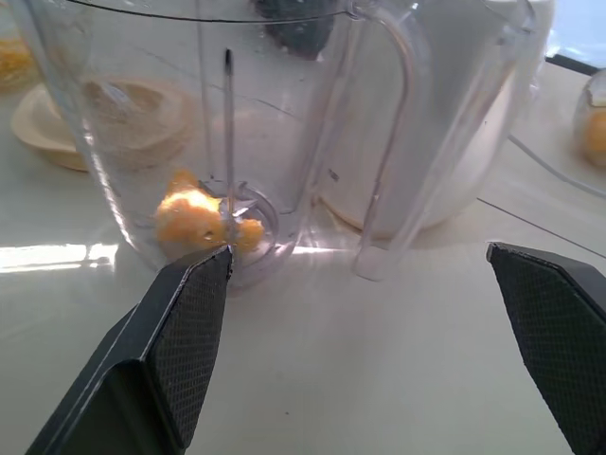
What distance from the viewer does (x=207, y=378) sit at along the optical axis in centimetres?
7.8

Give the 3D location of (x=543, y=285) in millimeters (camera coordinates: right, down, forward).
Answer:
(50, 12, 76)

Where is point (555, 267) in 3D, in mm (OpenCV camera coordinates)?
(51, 8, 74)

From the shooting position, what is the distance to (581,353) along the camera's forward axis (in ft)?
0.213

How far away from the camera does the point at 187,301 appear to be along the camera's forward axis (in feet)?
0.228

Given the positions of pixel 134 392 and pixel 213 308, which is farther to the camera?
pixel 213 308

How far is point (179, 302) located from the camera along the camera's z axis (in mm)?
66

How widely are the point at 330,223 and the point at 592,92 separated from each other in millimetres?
368

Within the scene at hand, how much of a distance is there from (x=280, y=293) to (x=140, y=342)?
0.571 ft

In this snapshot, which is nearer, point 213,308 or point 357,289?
point 213,308

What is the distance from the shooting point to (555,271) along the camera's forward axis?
0.242 ft

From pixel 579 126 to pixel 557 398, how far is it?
0.404 m

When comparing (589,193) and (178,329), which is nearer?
(178,329)

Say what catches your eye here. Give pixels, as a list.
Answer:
- orange segment [194, 221]

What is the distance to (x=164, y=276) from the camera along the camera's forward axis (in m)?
0.073

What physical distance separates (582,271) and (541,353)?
0.019 metres

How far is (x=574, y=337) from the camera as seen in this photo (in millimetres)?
67

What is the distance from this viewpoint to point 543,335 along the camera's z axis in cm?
7.6
